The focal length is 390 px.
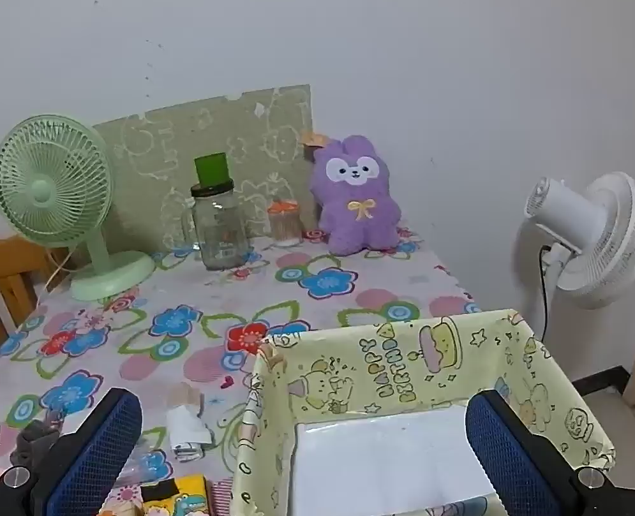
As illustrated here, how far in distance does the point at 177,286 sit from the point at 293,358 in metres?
0.39

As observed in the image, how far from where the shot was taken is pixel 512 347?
26.2 cm

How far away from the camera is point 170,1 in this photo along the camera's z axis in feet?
1.91

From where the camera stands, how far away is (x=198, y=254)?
726 millimetres

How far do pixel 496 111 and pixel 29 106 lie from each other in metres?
0.97

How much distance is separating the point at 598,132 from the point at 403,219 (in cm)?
56.3

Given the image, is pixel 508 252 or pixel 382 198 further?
pixel 508 252

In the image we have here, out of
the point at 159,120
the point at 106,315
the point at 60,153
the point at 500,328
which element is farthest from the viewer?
the point at 159,120

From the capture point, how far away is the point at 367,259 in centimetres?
61.6

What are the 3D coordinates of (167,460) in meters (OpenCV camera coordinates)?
(-0.127, 0.172, 0.285)

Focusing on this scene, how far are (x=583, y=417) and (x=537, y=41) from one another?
2.677 feet

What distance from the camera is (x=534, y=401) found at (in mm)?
219

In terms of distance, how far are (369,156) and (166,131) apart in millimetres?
380

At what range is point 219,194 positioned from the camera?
1.978ft

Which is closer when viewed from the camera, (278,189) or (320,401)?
(320,401)

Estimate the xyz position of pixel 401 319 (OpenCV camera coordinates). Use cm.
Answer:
(9.9, 7.2, 45.4)

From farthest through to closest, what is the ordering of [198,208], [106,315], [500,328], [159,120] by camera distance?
[159,120] > [198,208] > [106,315] > [500,328]

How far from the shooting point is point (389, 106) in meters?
0.70

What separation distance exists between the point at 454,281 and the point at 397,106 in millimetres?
372

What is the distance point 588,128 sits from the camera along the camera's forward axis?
741 millimetres

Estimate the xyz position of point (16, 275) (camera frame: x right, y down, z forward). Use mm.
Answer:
(-693, 29, 713)

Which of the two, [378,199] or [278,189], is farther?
[278,189]

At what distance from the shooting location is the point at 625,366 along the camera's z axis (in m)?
1.06
